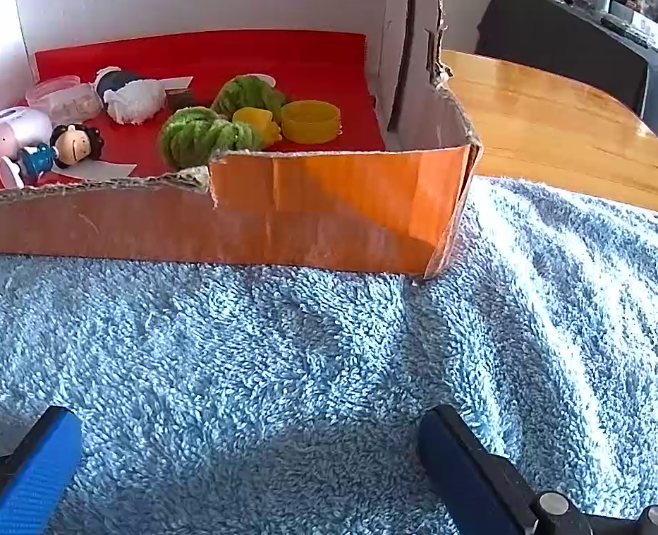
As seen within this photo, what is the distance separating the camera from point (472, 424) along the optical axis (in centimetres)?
11.6

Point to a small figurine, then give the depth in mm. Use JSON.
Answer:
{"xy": [60, 151], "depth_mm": 174}

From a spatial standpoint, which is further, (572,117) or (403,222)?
(572,117)

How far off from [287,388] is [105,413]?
54mm

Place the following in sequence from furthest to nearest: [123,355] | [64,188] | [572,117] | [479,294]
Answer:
[572,117], [479,294], [123,355], [64,188]

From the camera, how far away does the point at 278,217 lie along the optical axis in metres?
0.13

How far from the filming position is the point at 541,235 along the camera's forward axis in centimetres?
18.2

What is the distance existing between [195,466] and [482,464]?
71 millimetres

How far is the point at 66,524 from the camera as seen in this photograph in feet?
0.27

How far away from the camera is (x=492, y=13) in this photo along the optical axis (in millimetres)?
1033

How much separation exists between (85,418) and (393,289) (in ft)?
0.35

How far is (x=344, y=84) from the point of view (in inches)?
10.65

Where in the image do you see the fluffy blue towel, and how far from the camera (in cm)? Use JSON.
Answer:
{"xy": [285, 377], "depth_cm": 12.3}

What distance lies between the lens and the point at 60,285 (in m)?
0.14

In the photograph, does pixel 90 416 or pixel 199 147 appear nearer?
pixel 90 416

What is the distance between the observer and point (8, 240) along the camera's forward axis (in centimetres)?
13.1

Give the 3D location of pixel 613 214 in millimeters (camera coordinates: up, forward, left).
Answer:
(31, 204, -161)

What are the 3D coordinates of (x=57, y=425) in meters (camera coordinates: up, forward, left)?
(-0.038, 0.084, 0.064)

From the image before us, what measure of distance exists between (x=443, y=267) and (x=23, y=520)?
14.7 cm
